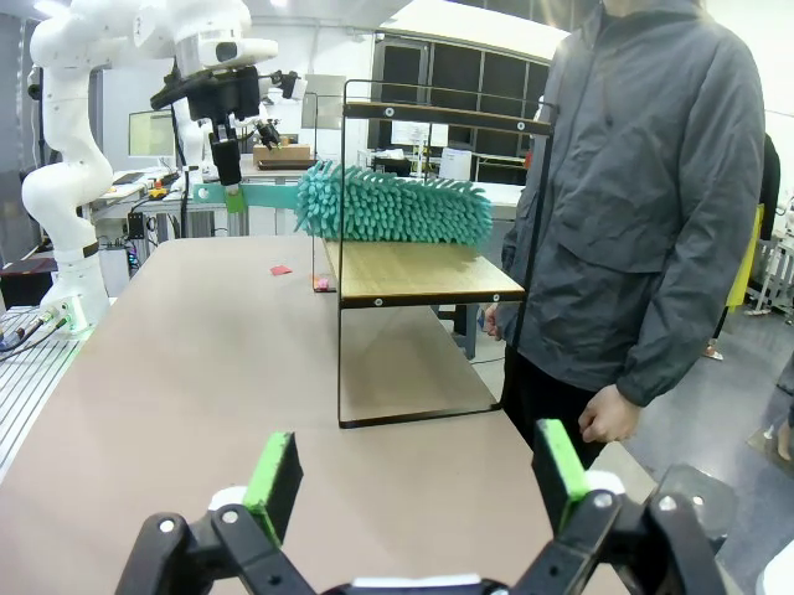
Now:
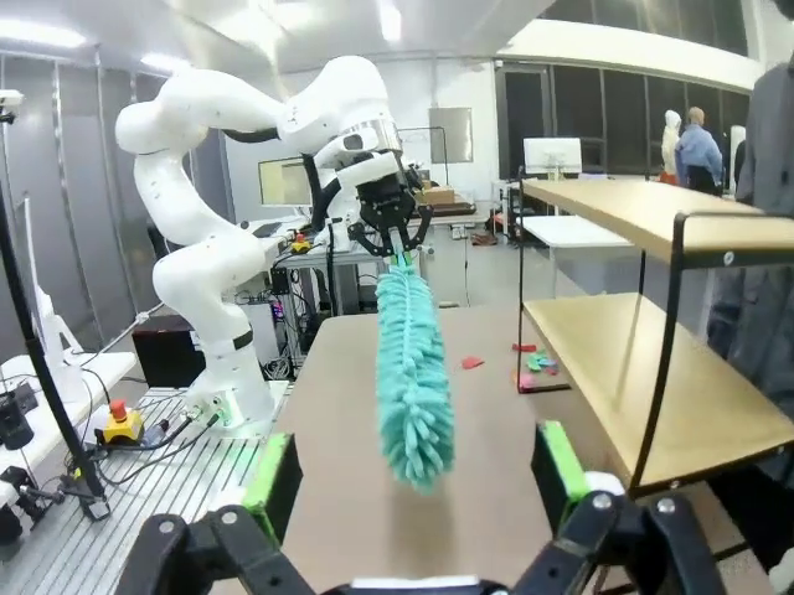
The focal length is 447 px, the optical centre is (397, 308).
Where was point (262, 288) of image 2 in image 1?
[120, 234]
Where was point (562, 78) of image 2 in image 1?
[442, 57]
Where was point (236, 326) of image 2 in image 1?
[86, 237]
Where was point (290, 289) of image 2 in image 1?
[146, 235]
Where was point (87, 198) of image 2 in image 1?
out of view
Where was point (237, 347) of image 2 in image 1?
[85, 256]
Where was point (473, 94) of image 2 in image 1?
[350, 64]
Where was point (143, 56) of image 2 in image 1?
[36, 2]
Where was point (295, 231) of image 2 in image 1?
[156, 179]
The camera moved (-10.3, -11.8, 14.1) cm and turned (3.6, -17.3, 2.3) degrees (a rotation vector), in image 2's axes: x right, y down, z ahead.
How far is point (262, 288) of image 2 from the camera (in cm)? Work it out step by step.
Match in image 1: (120, 234)
Lens distortion: too large to triangulate
Estimated depth ≈ 258.0 cm
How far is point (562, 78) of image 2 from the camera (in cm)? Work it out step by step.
Match in image 1: (442, 57)
Lens distortion: too large to triangulate
Estimated depth ≈ 575.4 cm
